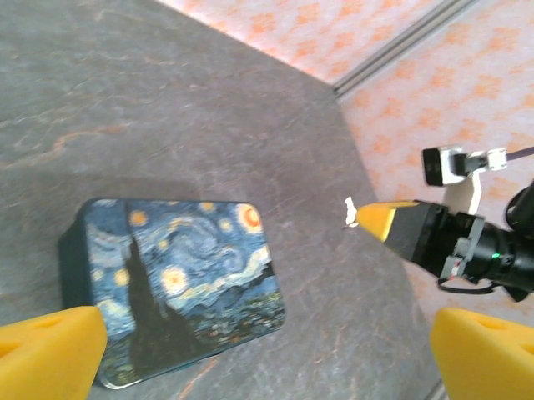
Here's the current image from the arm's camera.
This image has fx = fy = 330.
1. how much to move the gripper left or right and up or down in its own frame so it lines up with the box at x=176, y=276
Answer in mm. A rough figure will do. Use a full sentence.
It's 70 mm to the left and 91 mm down in the gripper's frame.
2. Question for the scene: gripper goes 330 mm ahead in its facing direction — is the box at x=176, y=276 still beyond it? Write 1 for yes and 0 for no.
0
